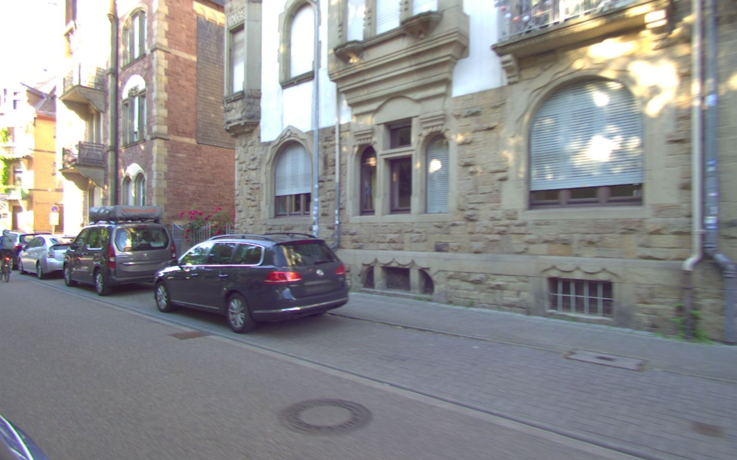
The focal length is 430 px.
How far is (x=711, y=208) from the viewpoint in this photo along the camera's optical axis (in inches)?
234

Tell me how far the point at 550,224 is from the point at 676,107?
2.37 m

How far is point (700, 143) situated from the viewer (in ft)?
19.5

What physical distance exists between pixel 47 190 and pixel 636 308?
149ft

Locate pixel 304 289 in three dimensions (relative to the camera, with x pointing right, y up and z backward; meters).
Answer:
(-0.96, -0.86, -6.47)

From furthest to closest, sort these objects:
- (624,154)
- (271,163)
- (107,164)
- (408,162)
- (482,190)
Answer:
(107,164) > (271,163) > (408,162) > (482,190) > (624,154)

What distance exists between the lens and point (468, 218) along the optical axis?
8262 mm

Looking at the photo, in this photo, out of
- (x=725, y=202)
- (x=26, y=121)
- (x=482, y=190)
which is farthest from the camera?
(x=26, y=121)

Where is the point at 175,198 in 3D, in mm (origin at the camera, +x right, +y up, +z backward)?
(-8041, 1279, -17925)

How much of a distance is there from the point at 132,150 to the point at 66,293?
30.0 ft

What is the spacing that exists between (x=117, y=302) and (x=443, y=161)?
8001 mm

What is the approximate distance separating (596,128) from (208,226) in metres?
12.2

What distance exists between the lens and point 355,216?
409 inches

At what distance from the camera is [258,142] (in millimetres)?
12822

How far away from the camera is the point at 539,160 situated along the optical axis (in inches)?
302

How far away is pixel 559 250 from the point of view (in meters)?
7.24

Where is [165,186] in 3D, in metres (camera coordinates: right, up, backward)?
(-8.30, 1.72, -17.65)

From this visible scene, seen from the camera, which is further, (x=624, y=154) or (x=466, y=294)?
(x=466, y=294)

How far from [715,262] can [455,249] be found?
3942mm

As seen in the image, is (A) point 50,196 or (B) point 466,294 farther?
(A) point 50,196

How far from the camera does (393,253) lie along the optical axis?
9483 mm

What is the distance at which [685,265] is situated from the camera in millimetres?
6087

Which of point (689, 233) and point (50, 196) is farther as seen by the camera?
point (50, 196)
